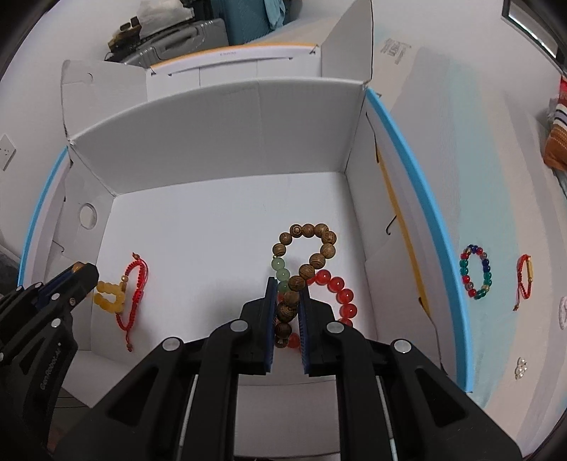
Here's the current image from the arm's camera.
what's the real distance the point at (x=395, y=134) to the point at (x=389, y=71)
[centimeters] 55 cm
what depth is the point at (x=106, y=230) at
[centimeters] 22 cm
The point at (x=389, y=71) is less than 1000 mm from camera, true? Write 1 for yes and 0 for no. 1
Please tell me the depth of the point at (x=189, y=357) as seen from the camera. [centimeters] 6 cm
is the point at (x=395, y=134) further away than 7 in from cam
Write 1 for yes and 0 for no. 0
